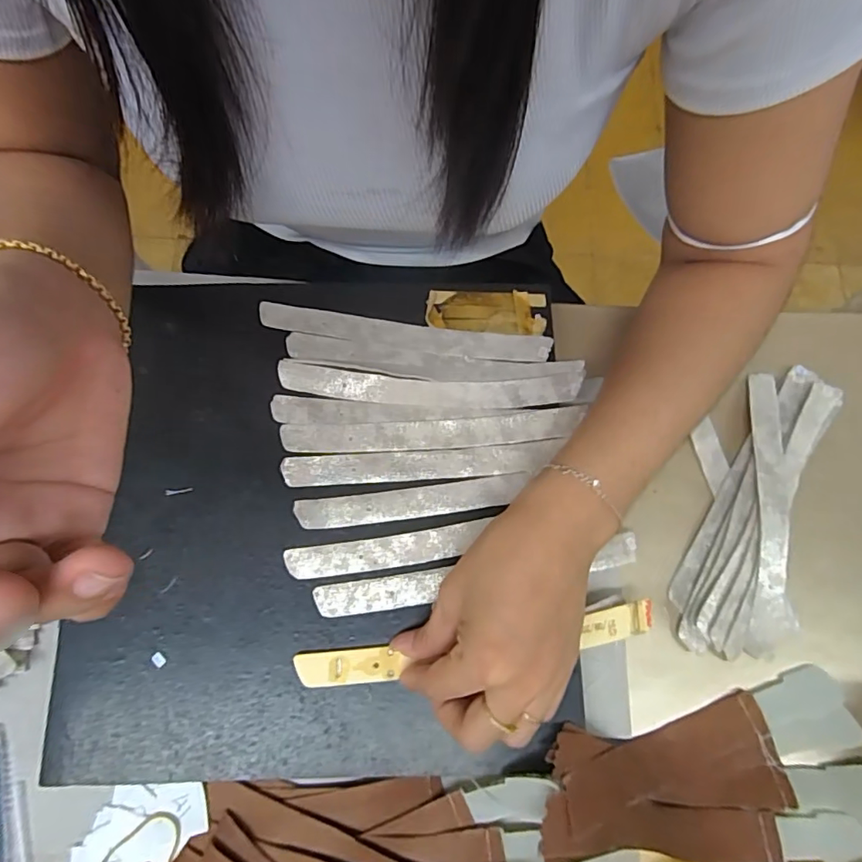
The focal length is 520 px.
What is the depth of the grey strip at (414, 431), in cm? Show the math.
Edge pixels: (280, 442), (579, 423)
Actual span ≈ 19.2 cm
Apparent span = √((579 - 280)² + (442 - 423)²) = 300 px
Depth = focal length × actual span / apparent span = 520 × 19.2 / 300 = 33.3 cm
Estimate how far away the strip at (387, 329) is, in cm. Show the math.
Edge pixels: (259, 316), (549, 353)
Actual span ≈ 19.8 cm
Apparent span = √((549 - 259)² + (353 - 316)²) = 292 px
Depth = focal length × actual span / apparent span = 520 × 19.8 / 292 = 35.3 cm
